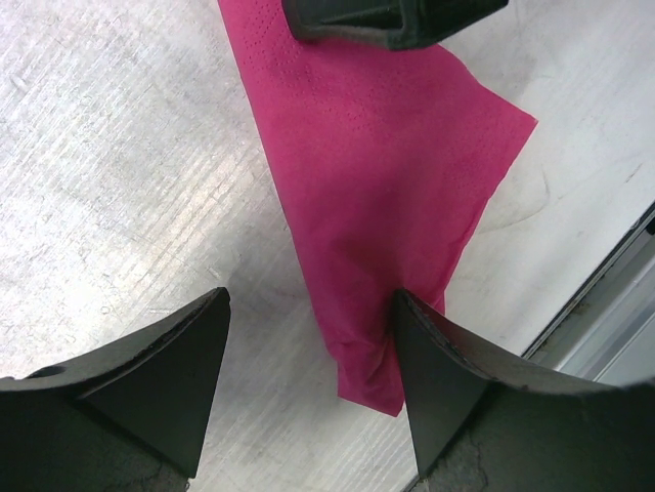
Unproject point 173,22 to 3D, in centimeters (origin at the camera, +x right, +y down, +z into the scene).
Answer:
(-5.5, -8.2, 14.3)

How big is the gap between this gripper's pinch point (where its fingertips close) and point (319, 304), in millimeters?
5

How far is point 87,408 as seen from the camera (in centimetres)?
6.3

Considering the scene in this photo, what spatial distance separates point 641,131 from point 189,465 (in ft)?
0.669

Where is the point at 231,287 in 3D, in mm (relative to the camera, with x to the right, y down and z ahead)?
(-36, 14, 157)

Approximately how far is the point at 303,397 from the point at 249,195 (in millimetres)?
84

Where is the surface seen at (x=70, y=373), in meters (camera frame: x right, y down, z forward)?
(-0.046, 0.022, 0.072)

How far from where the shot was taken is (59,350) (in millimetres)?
155

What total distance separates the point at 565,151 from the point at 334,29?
11.0cm

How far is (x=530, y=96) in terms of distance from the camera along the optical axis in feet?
0.513

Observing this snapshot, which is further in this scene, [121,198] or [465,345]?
[121,198]

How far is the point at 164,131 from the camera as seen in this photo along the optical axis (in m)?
0.147

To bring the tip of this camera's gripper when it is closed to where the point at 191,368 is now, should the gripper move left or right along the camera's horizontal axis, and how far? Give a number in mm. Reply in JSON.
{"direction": "left", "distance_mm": 31}

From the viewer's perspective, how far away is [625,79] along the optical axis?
0.158 metres

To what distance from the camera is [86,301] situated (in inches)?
6.03

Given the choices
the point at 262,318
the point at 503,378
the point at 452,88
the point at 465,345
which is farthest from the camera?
the point at 262,318

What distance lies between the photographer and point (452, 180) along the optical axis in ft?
0.470

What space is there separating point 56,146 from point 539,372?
166 mm

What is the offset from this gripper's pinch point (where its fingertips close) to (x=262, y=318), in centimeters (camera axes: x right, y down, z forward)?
(-2.0, 1.0, 1.0)

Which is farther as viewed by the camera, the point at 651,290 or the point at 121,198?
the point at 651,290

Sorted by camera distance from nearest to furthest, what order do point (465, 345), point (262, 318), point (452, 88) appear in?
point (465, 345), point (452, 88), point (262, 318)

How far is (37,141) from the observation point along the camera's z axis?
144 mm

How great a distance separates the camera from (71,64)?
0.142 meters

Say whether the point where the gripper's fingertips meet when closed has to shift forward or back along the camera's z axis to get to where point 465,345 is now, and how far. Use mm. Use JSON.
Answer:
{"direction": "back", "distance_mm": 59}

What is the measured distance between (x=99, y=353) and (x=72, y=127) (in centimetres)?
9.8

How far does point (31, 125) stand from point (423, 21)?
5.76 inches
